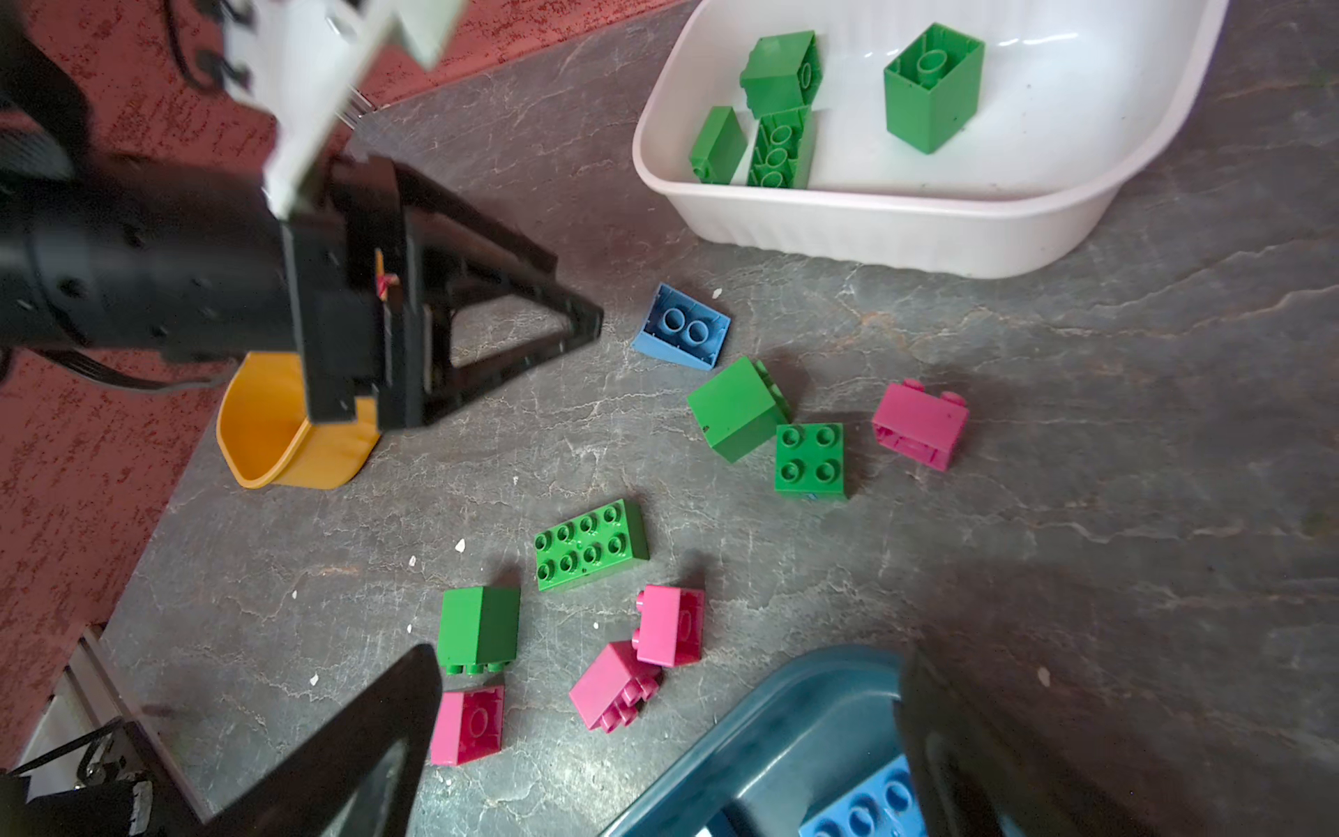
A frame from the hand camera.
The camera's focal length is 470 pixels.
the small green square brick at (481, 612) measured width:
4 centimetres
closer to viewer the pink brick at (616, 684) vs the small green square brick at (481, 612):
The pink brick
spatial distance the pink brick at (616, 684) to the small green square brick at (481, 612):
10 centimetres
